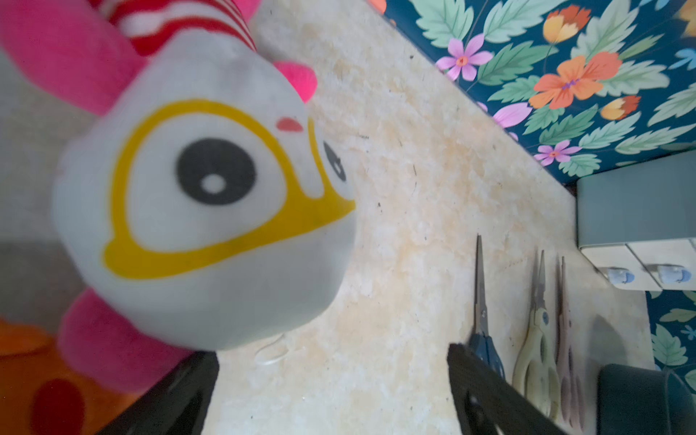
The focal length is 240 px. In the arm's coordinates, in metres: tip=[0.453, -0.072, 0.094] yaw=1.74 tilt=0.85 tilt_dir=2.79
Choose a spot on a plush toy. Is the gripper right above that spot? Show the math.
Plush toy: pixel (204, 209)
Where the gripper would land: (279, 327)
Gap right in the image ≈ -0.052 m
Gap up in the image ≈ 0.046 m
Image right, in the arm's axes = (cos(yaw), sin(yaw)) = (cos(1.74), sin(1.74)) = (-0.168, 0.986)
Image up, in the arm's axes = (-sin(yaw), cos(yaw)) = (-0.986, -0.168)
Move = gap right × image right + gap up × image up = -0.052 × (-0.168, 0.986) + 0.046 × (-0.986, -0.168) = (-0.037, -0.059) m
New position = tip + move = (0.453, -0.072) + (-0.037, -0.059) = (0.416, -0.131) m
Length of the move = √((-0.037)² + (-0.059)²) = 0.070 m
Lined up (within 0.02 m)? 0.070 ≥ 0.02, so no
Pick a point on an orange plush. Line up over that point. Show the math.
Orange plush: pixel (52, 401)
Where the gripper would land: (279, 327)
Gap right in the image ≈ -0.089 m
Gap up in the image ≈ -0.009 m
Image right, in the arm's axes = (cos(yaw), sin(yaw)) = (cos(1.74), sin(1.74)) = (-0.168, 0.986)
Image up, in the arm's axes = (-sin(yaw), cos(yaw)) = (-0.986, -0.168)
Move = gap right × image right + gap up × image up = -0.089 × (-0.168, 0.986) + (-0.009) × (-0.986, -0.168) = (0.024, -0.086) m
New position = tip + move = (0.453, -0.072) + (0.024, -0.086) = (0.477, -0.158) m
Length of the move = √(0.024² + (-0.086)²) = 0.089 m
Lined up already (within 0.02 m)? 0.089 ≥ 0.02, so no
